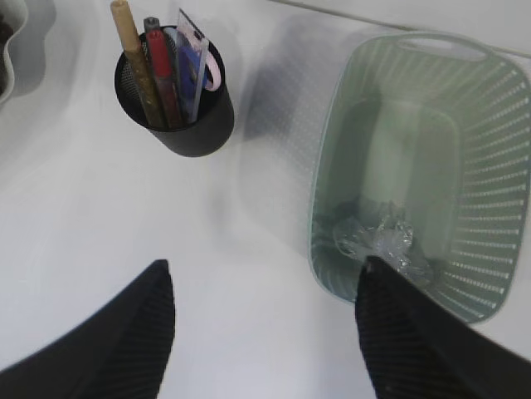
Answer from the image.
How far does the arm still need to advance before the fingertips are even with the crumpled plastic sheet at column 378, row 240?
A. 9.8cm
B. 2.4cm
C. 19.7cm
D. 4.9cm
C
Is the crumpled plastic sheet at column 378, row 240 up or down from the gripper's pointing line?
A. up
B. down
B
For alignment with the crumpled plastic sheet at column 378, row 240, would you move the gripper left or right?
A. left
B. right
B
